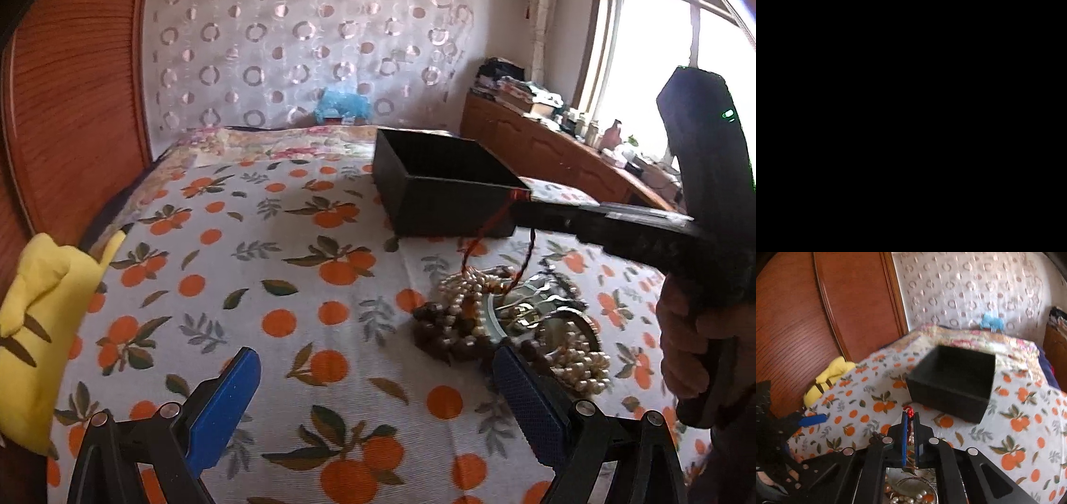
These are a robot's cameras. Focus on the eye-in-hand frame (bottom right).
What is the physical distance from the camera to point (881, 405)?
0.233 meters

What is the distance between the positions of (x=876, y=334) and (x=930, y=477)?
113.5cm

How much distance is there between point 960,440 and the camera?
0.496ft

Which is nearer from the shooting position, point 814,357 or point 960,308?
point 814,357

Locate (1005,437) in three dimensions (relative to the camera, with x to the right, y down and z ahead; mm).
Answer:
(139, 85, 131)

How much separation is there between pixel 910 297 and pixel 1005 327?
1.654m

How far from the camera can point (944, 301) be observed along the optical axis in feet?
5.511

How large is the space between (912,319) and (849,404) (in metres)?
2.237

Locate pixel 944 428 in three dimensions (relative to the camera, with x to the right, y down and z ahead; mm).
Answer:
(49, 75, 171)

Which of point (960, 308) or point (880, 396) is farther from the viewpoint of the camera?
point (960, 308)

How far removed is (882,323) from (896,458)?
120.5 centimetres

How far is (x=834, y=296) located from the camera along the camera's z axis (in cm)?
60.9

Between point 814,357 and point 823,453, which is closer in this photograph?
point 823,453

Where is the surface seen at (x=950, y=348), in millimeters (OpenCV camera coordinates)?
(81, -63, 249)

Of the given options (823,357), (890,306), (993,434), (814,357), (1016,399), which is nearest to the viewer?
(993,434)

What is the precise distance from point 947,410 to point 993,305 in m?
1.983

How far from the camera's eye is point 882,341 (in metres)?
1.150

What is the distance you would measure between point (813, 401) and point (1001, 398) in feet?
2.275

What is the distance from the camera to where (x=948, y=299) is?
1624mm

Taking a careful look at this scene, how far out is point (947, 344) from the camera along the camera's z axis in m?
1.041

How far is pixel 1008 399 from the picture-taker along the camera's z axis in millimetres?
178

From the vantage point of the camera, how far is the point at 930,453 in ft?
0.226

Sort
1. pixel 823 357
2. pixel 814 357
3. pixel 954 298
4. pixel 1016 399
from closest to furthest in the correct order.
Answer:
pixel 1016 399 < pixel 814 357 < pixel 823 357 < pixel 954 298
